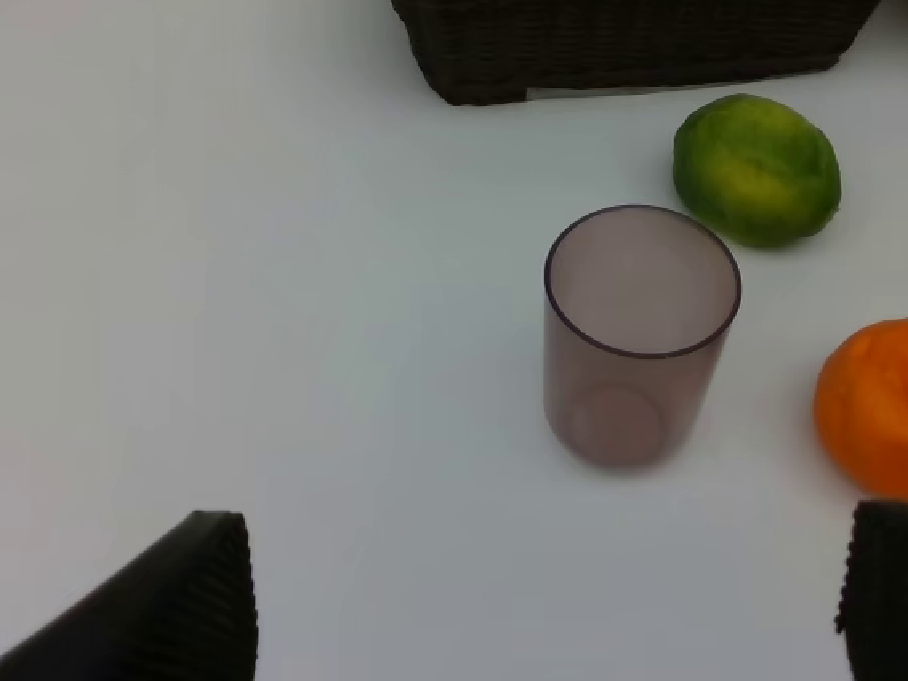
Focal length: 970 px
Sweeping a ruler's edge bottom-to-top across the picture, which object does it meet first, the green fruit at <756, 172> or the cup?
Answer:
the cup
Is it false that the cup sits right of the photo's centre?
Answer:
no
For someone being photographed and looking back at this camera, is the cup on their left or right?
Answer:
left
